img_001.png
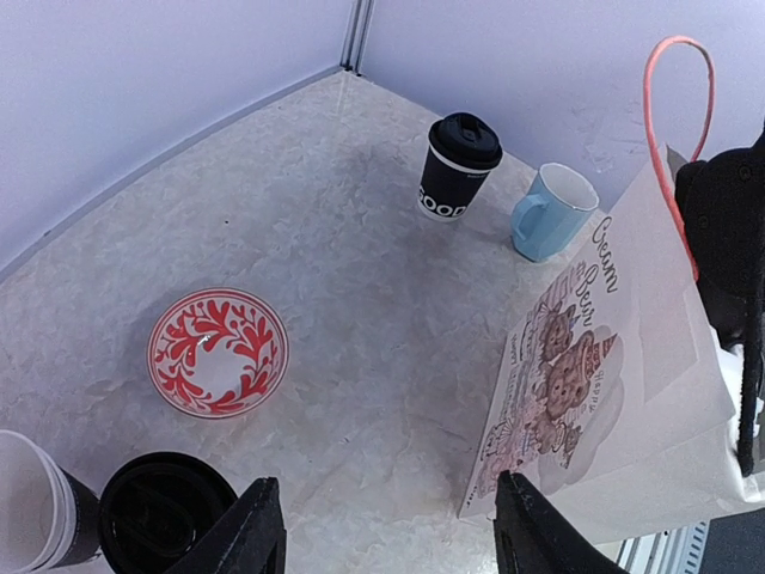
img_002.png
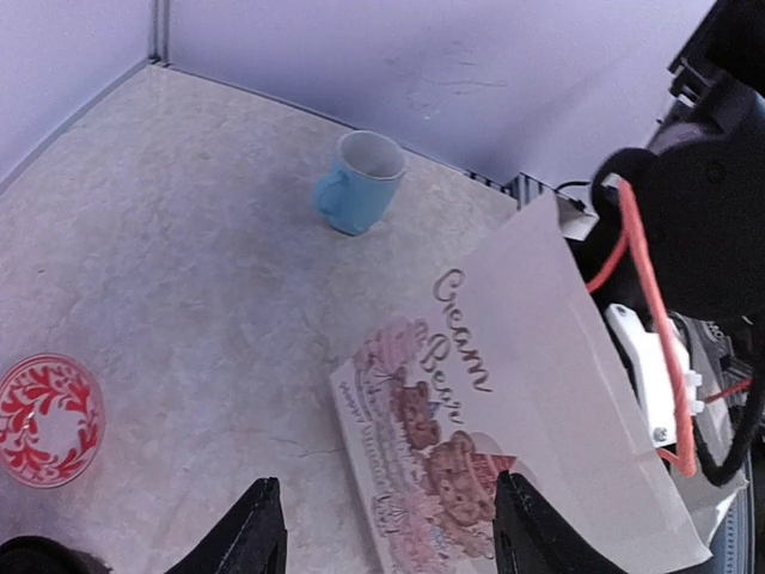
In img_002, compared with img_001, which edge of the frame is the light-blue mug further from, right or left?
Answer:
Right.
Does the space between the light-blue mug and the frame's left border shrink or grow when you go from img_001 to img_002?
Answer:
Shrink.
